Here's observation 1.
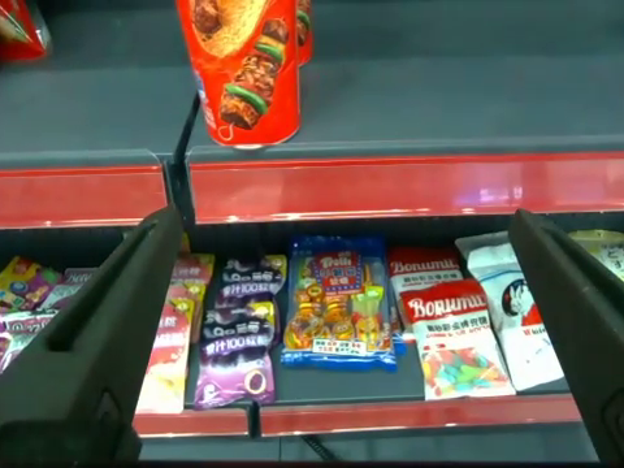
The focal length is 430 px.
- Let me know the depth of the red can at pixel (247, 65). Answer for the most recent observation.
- 240 mm.
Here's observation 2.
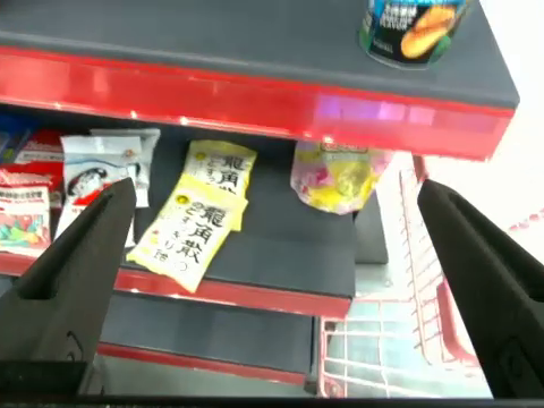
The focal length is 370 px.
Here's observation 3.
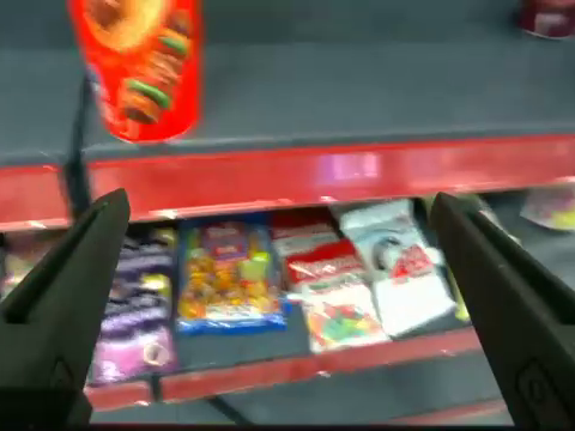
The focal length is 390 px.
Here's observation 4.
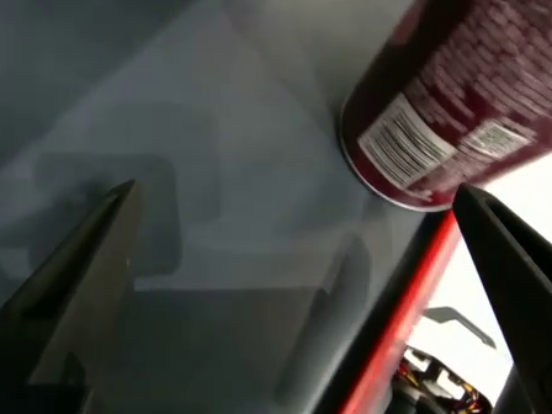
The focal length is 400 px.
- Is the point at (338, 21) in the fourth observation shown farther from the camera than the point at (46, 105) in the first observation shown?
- Nope.
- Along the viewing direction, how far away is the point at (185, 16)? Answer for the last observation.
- 172 mm.
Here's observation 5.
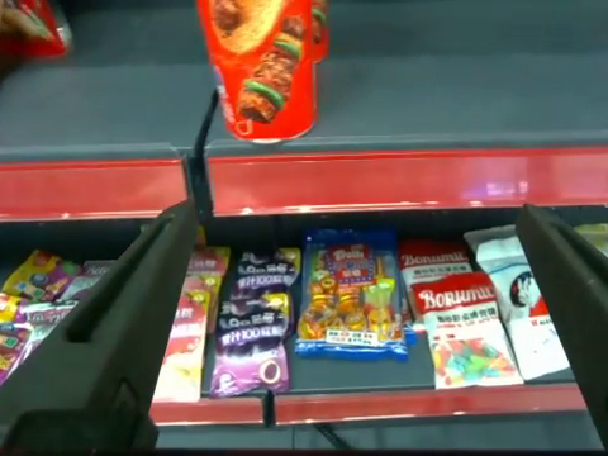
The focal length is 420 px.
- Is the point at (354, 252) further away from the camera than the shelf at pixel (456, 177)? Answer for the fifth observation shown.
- Yep.
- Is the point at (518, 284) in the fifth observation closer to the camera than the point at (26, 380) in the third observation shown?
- Nope.
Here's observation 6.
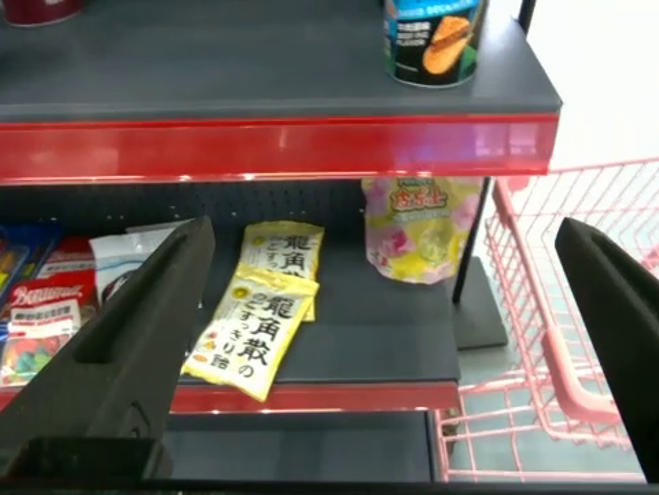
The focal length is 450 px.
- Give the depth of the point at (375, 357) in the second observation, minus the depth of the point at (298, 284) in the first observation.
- 390 mm.
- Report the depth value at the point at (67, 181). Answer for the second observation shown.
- 616 mm.
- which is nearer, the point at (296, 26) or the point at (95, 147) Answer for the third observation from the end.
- The point at (95, 147).
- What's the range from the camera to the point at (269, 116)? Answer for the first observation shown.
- 264 mm.
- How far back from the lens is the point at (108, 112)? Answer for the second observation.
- 269 mm.
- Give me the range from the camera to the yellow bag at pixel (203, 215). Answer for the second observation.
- 647 mm.
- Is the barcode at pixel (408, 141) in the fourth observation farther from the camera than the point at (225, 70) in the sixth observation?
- Nope.
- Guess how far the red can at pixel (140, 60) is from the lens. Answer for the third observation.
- 201 mm.
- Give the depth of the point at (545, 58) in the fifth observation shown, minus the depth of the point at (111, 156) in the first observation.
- 82 mm.
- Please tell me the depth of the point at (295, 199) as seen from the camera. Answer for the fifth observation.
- 278 mm.
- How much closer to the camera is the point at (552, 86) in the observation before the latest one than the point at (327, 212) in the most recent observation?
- 433 mm.
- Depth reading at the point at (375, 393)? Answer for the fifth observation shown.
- 554 mm.
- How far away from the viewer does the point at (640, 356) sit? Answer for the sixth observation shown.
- 83 mm.
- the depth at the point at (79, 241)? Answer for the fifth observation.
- 783 mm.
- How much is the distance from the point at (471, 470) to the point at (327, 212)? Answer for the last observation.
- 585 mm.
